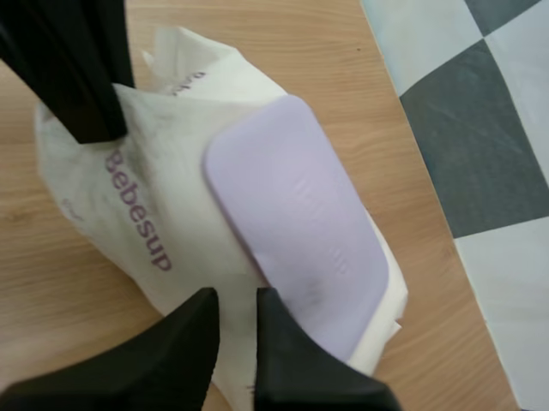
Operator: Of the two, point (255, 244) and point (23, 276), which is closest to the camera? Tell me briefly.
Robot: It's point (255, 244).
